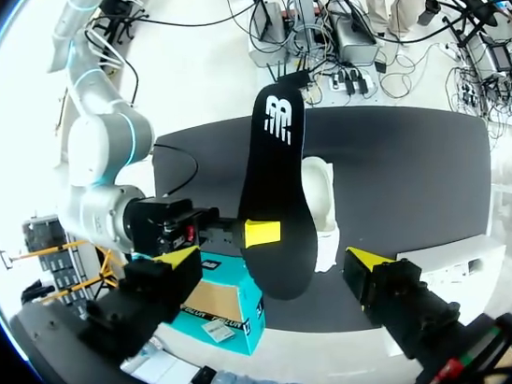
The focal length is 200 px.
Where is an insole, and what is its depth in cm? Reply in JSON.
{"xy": [279, 265], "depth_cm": 21.0}
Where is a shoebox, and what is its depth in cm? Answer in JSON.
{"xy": [221, 314], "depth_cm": 58.6}
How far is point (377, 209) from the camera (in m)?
0.457
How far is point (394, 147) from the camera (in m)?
0.440
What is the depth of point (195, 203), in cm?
59.0
